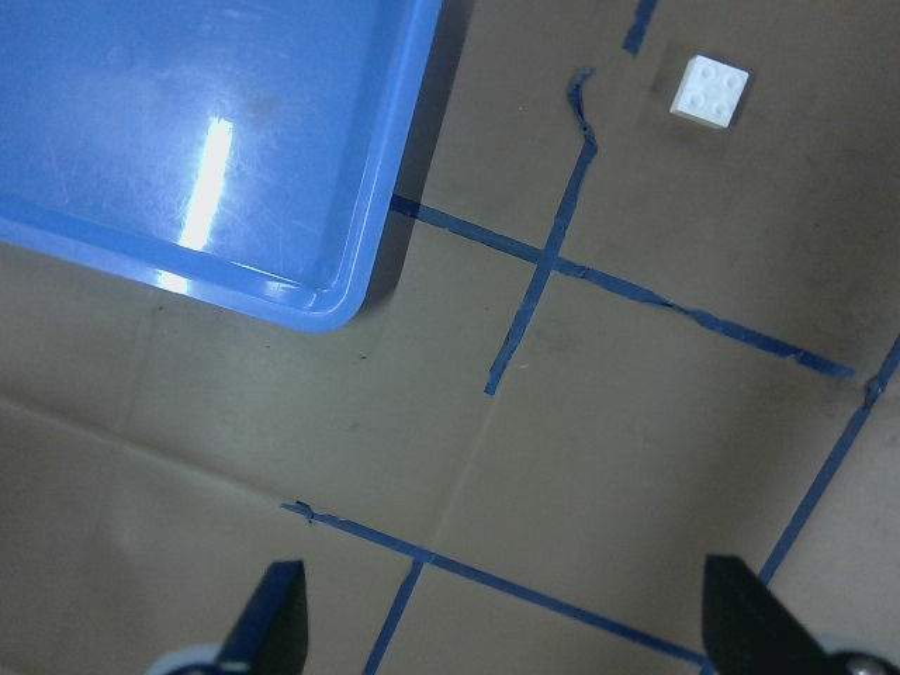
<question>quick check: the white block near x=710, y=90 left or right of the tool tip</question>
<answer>The answer is right.</answer>
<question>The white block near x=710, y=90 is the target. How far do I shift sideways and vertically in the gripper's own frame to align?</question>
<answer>The gripper should go 14.5 centimetres right and 18.7 centimetres up.</answer>
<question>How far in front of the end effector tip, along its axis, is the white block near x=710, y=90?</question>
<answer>Looks like 25.5 centimetres.</answer>
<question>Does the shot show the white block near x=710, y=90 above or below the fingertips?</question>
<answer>In the shot, the white block near x=710, y=90 is above the fingertips.</answer>
